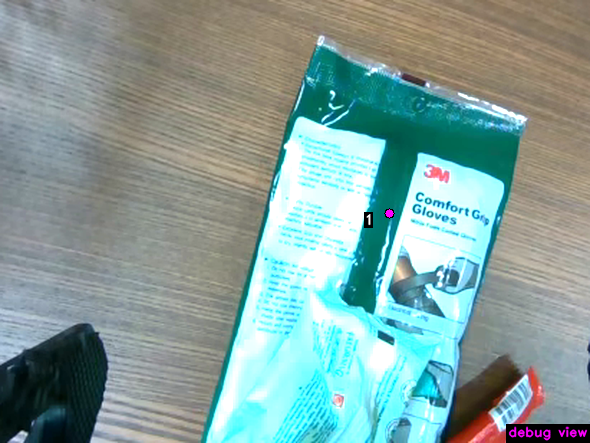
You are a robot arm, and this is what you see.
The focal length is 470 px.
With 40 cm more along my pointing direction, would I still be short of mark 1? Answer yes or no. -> No.
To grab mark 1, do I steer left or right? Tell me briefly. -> My answer: right.
